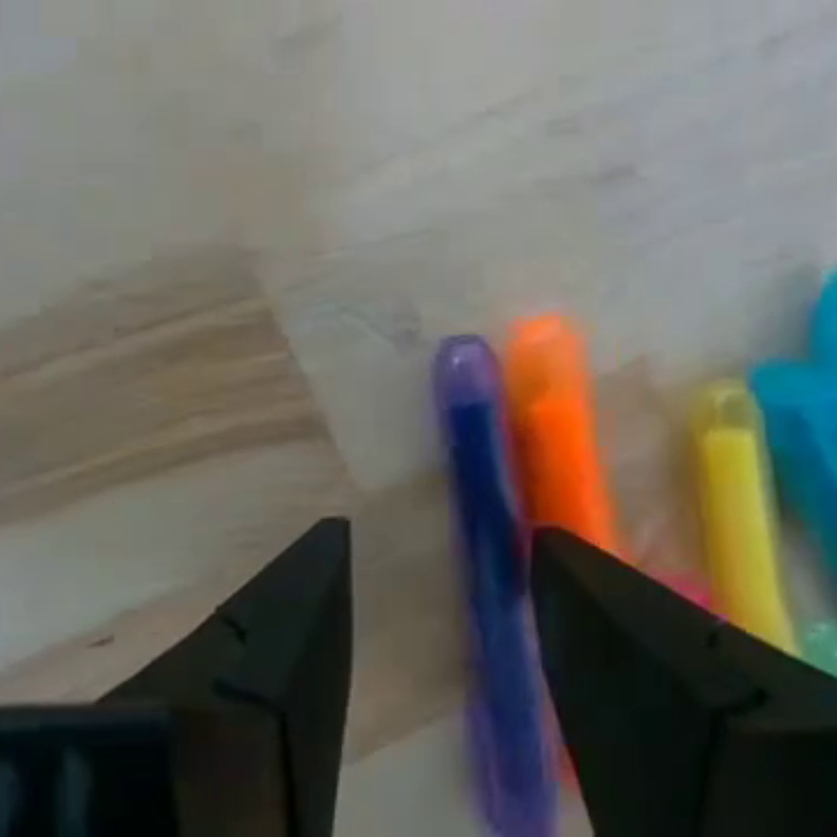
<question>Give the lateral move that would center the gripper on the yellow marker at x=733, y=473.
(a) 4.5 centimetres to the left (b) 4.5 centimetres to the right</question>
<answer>(b)</answer>
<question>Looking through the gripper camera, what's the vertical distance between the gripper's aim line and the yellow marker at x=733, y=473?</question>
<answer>0.9 centimetres up.</answer>
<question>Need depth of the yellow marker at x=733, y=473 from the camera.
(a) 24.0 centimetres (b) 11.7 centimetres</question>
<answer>(b)</answer>
